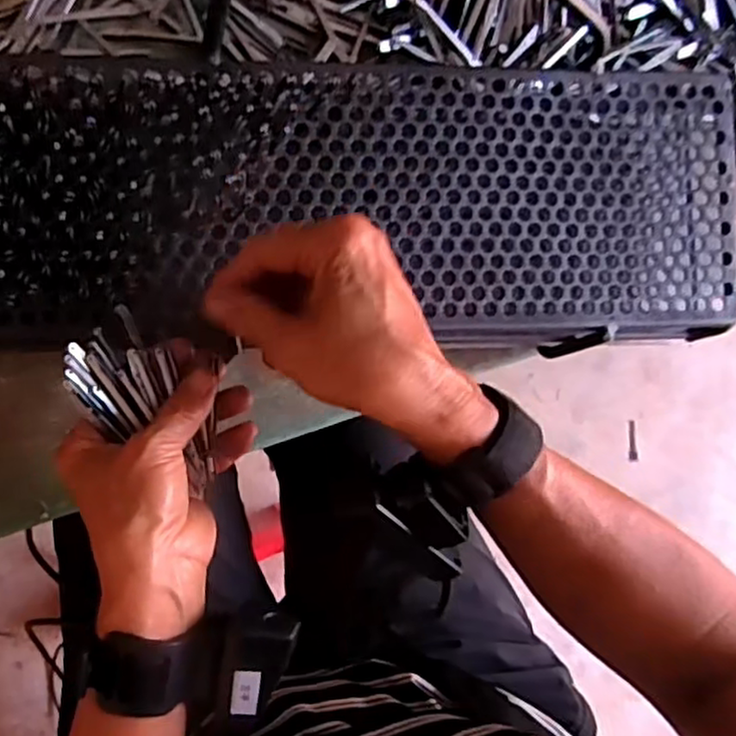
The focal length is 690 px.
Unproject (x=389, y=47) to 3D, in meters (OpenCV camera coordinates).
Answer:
(0.006, -0.192, 0.480)

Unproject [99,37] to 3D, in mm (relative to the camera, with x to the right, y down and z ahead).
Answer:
(-165, -195, 433)

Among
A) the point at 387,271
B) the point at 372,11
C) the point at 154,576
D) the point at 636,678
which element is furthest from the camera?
the point at 372,11

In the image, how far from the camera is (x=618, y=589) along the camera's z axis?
1.109 feet

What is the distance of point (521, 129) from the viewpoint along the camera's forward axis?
0.44m

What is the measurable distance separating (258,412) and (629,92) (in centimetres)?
27.7

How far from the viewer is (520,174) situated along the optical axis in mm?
435

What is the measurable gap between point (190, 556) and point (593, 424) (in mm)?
1000

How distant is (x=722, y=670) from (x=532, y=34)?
380mm

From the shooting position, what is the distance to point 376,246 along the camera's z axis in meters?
0.30

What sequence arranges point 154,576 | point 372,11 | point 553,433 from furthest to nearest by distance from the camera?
point 553,433 → point 372,11 → point 154,576

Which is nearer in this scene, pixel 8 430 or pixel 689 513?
pixel 8 430

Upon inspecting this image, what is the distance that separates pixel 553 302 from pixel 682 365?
0.88 meters

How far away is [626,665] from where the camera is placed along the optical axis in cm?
36.8

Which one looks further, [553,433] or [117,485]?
[553,433]

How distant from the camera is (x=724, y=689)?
32.8 centimetres

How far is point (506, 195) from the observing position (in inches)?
16.90

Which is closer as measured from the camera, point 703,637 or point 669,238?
point 703,637

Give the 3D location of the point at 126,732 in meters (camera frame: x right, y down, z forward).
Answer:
(-0.106, 0.161, 0.272)

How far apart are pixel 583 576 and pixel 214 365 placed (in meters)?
0.20

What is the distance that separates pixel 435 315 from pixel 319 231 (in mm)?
118

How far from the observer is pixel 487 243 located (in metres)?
0.42

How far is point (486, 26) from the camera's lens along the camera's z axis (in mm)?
491
